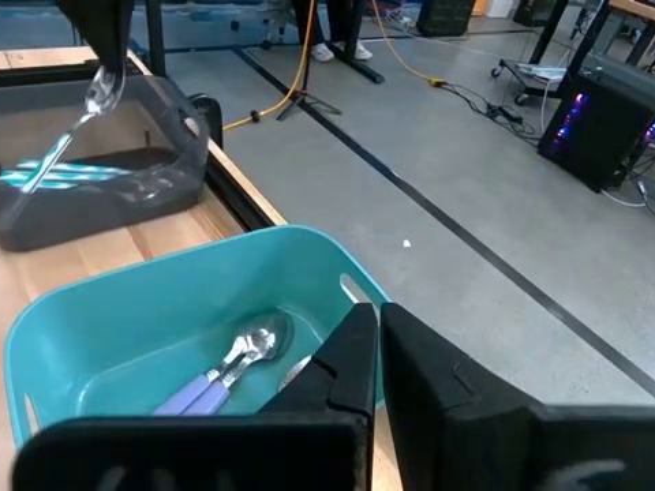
Prompt: Along the optical axis, what's the offset from the point at (624, 317) to the point at (560, 41)? Answer in meters. Number only.
Response: 2.17

Prompt: depth of the point at (180, 348)
Answer in meters. Number only.
Response: 0.32

Prompt: Could you check which is nearer to the camera, the point at (333, 112) or the point at (365, 33)?
Response: point at (333, 112)

Prompt: So how far away from us is the point at (40, 190) in this picture? Answer in meters. Number only.
Response: 0.35

Prompt: How far does the point at (365, 33) sit from the point at (173, 53)? Answer in meters. Number only.
Response: 1.63

Prompt: What is the depth value of the point at (173, 53)? Answer in meters. Number only.
Response: 2.93

